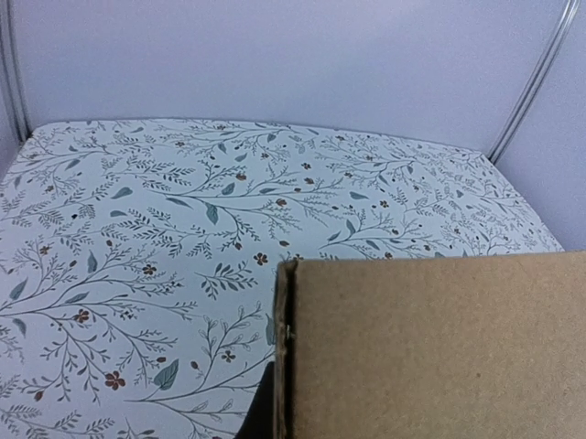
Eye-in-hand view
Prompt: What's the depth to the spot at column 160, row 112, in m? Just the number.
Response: 0.529

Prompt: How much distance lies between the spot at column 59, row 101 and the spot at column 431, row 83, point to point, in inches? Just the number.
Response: 30.2

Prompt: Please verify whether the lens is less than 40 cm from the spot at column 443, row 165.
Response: no

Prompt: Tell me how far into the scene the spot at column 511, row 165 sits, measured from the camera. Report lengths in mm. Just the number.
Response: 759

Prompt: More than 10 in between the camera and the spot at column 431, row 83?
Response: yes

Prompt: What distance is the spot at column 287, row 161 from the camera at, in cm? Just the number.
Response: 51.3

